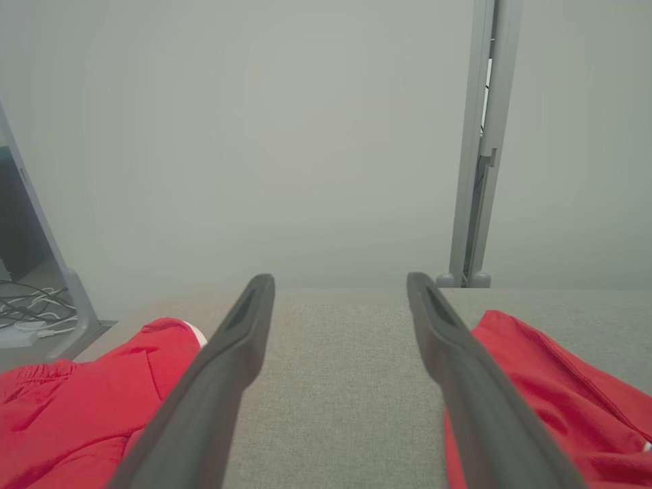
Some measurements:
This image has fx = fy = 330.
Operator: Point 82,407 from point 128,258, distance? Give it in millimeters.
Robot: 655mm
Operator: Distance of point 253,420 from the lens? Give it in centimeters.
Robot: 26.6cm
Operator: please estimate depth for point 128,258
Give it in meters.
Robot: 0.829m
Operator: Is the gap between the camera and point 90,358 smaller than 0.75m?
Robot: yes
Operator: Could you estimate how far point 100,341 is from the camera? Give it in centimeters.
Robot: 42.9cm
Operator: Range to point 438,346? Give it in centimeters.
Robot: 7.7cm
